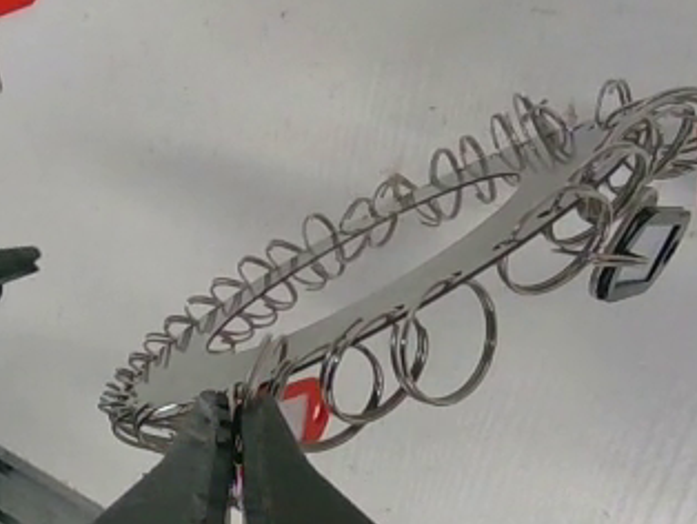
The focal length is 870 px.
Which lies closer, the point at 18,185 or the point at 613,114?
the point at 613,114

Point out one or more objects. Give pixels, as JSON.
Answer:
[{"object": "keyring", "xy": [467, 225]}, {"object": "red tag", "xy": [311, 409]}, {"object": "black-framed tag", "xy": [638, 252]}]

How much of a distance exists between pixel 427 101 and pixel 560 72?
49 mm

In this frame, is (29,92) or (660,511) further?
(29,92)

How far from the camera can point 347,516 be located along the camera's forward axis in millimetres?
91

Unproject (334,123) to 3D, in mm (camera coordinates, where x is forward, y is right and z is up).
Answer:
(352, -7, 55)

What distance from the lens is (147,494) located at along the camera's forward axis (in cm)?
9.4

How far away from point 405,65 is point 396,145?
0.030 metres

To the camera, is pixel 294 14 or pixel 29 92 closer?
pixel 294 14

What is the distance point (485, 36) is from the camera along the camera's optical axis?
32.2cm

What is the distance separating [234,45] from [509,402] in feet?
0.612

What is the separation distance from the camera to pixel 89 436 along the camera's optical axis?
42.9 centimetres

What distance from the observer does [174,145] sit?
390mm

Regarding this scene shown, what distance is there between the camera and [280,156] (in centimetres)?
36.5

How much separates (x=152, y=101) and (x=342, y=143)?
0.102 metres

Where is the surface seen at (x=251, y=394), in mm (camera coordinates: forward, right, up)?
(144, -16, -22)

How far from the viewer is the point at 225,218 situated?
380 millimetres

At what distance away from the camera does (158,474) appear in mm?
101
